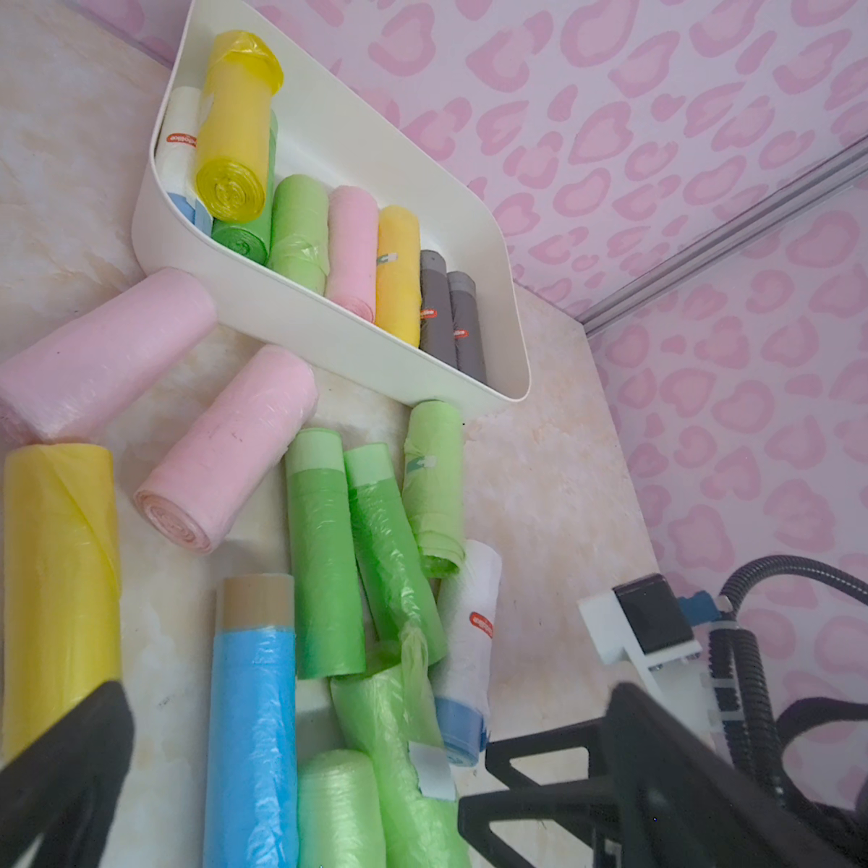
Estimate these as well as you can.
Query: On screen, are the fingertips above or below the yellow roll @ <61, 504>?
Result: below
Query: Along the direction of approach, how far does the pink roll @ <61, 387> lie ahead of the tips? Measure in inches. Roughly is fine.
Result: approximately 6 in
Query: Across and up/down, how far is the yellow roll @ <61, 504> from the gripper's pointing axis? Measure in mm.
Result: left 135 mm, down 35 mm
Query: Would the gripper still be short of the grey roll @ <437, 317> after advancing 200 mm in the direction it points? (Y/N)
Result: Y
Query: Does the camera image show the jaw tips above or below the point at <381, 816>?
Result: above
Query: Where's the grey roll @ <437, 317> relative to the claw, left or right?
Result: right
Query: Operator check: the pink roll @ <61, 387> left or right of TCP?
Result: left
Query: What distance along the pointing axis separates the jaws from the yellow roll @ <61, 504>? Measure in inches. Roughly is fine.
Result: approximately 5 in
